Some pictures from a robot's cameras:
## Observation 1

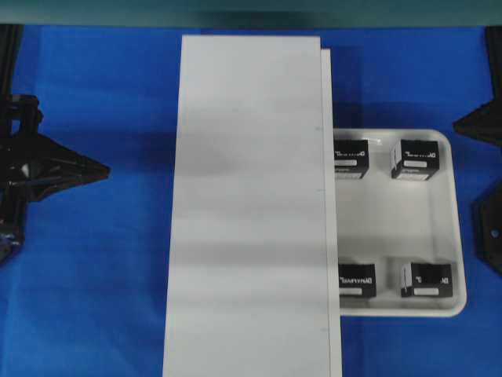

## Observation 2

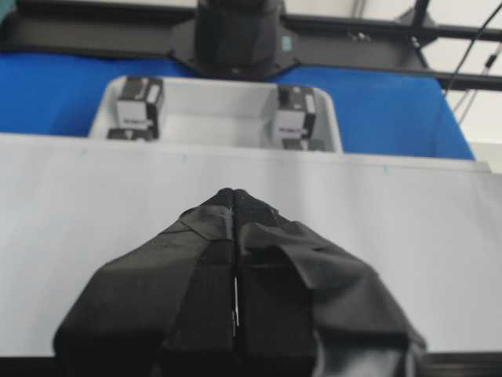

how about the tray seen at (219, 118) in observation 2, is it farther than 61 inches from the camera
No
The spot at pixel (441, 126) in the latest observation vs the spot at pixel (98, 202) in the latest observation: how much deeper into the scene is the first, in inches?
8 inches
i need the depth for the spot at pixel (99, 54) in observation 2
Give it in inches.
28 inches
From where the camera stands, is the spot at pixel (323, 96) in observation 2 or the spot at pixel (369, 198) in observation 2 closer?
The spot at pixel (369, 198) in observation 2
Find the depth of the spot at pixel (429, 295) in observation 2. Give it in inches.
16 inches
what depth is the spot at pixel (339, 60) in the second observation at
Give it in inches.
29 inches
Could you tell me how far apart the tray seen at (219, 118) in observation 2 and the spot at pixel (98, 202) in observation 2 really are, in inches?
9 inches
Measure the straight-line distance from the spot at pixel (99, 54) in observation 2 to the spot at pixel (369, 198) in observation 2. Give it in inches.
17 inches
